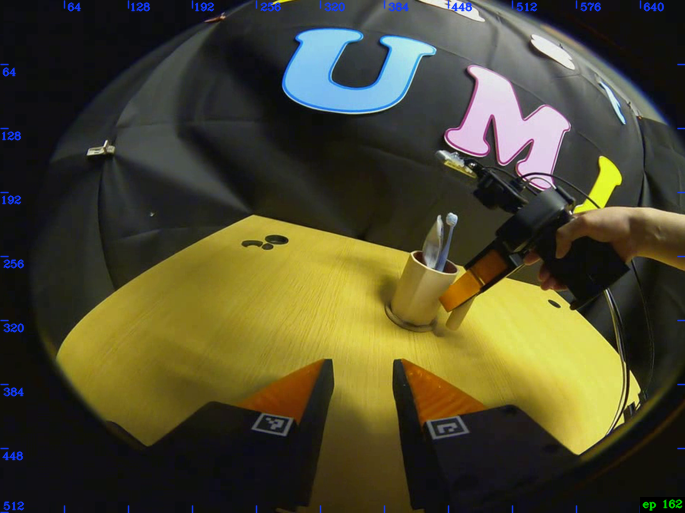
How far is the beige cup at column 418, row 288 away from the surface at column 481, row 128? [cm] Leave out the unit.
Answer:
43.9
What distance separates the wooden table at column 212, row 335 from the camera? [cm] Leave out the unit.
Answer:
21.8
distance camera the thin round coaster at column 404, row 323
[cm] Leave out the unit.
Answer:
31.9
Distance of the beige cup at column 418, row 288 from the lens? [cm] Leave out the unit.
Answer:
29.6
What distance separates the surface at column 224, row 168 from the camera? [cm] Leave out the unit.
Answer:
49.0
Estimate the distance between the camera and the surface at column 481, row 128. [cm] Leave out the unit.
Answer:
36.7
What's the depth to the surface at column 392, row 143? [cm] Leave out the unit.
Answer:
43.1
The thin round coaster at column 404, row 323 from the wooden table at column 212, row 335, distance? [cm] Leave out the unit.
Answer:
26.5
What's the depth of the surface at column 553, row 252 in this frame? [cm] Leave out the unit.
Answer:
16.8
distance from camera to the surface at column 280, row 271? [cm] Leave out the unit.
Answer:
38.6
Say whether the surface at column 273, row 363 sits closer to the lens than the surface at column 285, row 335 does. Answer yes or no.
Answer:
yes
